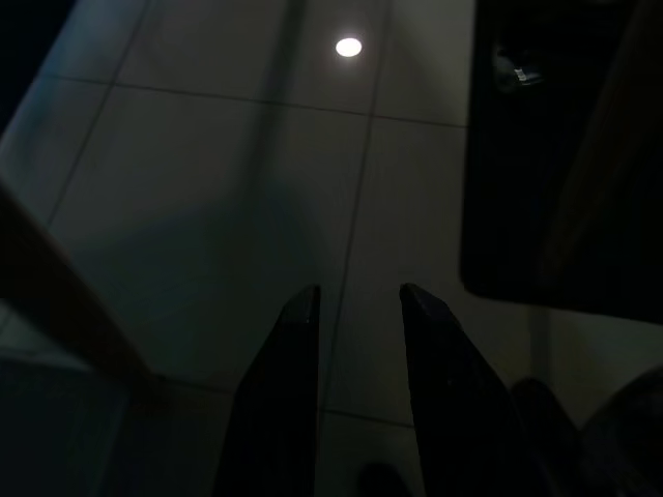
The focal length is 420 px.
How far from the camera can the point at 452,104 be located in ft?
2.80

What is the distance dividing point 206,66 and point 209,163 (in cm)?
23.3

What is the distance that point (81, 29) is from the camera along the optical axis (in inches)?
36.72

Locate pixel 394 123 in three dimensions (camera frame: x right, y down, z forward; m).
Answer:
(0.126, -0.259, 0.843)

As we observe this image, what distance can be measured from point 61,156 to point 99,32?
12.45 inches

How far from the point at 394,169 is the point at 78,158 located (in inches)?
25.11

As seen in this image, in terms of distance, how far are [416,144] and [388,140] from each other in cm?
5.6

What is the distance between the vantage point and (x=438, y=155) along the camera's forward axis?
821mm

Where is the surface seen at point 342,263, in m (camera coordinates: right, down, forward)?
(0.018, 0.022, 0.757)

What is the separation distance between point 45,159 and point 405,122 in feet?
2.42

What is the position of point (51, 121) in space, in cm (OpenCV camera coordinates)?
(-59.0, -27.3, 86.2)

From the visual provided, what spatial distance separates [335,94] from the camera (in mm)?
865

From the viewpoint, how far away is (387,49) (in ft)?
2.94

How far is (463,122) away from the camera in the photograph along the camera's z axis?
33.09 inches

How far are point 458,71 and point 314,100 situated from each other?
1.024 ft

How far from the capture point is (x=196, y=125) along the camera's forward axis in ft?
2.79

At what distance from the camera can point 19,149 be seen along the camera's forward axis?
33.28 inches

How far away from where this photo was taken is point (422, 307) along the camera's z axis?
90 millimetres
